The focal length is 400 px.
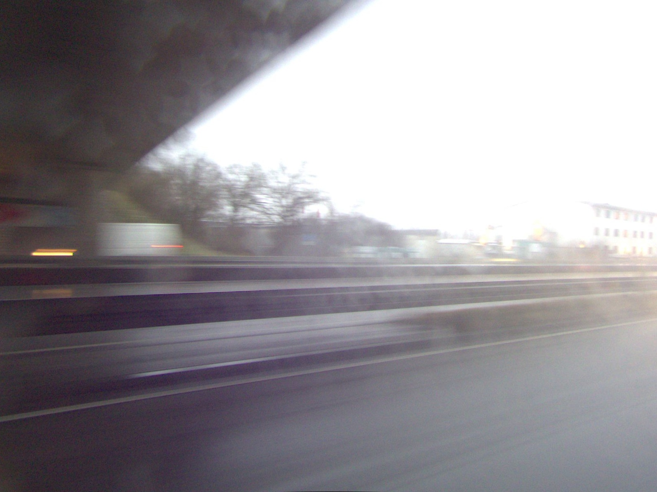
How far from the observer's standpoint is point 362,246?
3547 centimetres

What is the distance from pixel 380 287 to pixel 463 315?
242 centimetres

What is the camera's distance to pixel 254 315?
5.80m

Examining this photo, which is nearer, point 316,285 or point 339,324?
point 316,285

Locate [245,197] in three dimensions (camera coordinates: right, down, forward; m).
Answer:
(-9.45, -5.25, 46.19)

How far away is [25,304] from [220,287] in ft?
7.95

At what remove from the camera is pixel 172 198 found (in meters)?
36.7

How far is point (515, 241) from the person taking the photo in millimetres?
54901

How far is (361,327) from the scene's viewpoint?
7.73 metres

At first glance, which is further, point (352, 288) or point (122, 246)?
point (122, 246)

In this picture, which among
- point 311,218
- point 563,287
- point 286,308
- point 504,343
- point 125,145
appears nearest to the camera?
point 286,308

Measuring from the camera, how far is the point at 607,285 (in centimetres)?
1102

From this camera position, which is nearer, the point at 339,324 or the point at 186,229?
the point at 339,324

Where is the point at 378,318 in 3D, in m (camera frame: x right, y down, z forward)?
(1.07, 1.49, 8.61)

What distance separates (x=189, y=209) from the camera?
37314mm

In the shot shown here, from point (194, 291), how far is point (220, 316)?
894 millimetres

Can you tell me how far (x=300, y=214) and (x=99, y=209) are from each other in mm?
19336

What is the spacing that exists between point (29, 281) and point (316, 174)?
45.4m

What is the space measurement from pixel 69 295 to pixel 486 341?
20.4 ft

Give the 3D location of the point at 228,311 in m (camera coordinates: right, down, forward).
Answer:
(-1.39, 0.88, 5.61)

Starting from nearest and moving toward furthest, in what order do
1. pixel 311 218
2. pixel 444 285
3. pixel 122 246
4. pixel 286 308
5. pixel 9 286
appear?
1. pixel 9 286
2. pixel 286 308
3. pixel 444 285
4. pixel 122 246
5. pixel 311 218

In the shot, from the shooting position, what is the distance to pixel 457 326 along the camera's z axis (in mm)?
7600

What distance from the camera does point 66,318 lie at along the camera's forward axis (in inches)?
186
